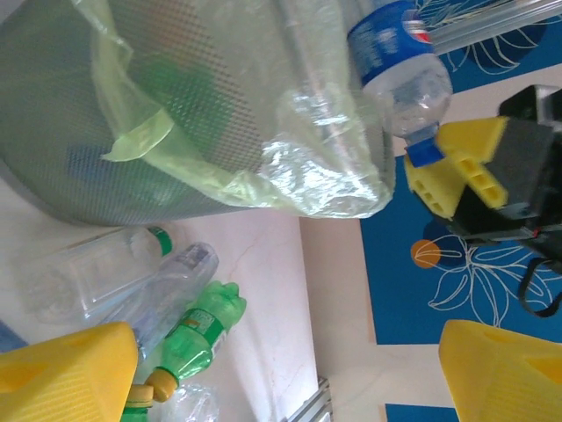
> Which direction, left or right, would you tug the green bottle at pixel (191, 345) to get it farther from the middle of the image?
left
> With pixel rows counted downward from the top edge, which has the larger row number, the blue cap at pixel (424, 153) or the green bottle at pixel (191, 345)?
the green bottle
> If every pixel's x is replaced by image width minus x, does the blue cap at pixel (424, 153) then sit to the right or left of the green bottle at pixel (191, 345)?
left
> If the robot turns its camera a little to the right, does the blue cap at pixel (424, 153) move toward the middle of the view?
yes
